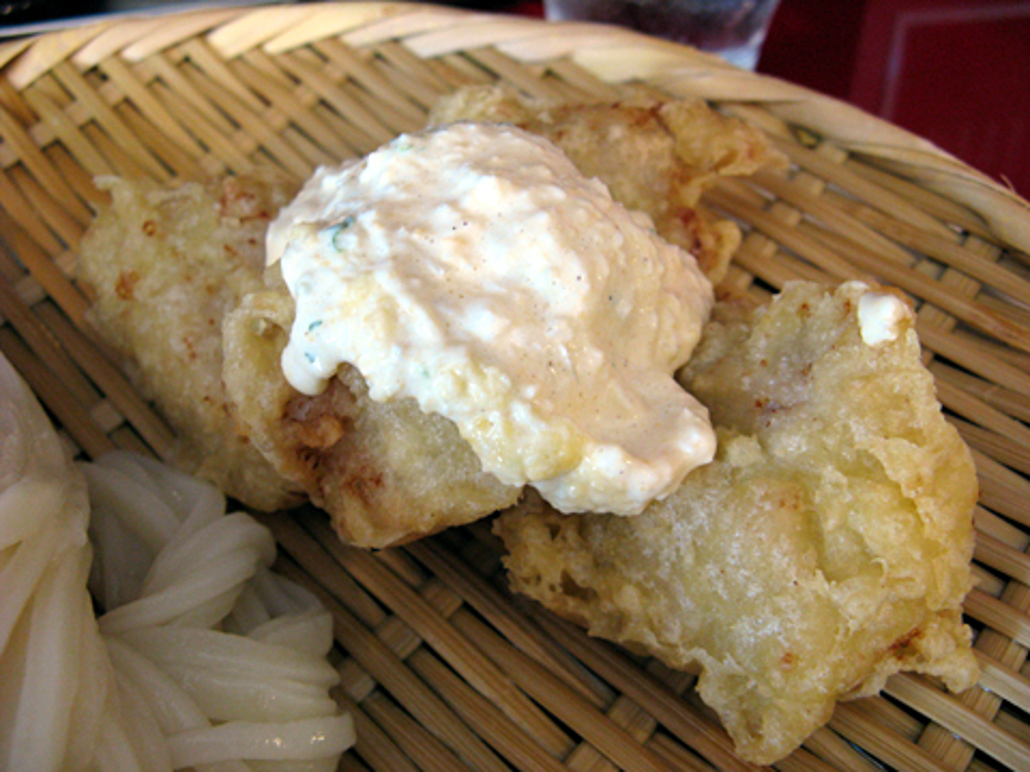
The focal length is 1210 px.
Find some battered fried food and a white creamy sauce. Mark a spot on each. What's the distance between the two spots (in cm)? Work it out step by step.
Battered fried food: at (784, 524), depth ≈ 16.2 cm
White creamy sauce: at (505, 309), depth ≈ 15.9 cm
Offset across the image ≈ 4.7 cm
Depth offset = 16.2 − 15.9 = 0.3 cm
Straight-line distance = √(offset across the image² + depth offset²) = √(4.7² + 0.3²) = 4.7 cm
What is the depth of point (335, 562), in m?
0.202
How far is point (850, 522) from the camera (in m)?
0.161
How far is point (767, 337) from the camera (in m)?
0.178
